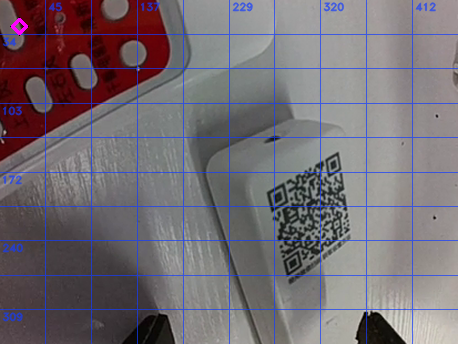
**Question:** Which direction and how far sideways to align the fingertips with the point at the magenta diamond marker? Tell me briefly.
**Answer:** About 40 mm left, I think.

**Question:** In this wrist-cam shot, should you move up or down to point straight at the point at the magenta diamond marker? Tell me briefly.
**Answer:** The gripper should go up.

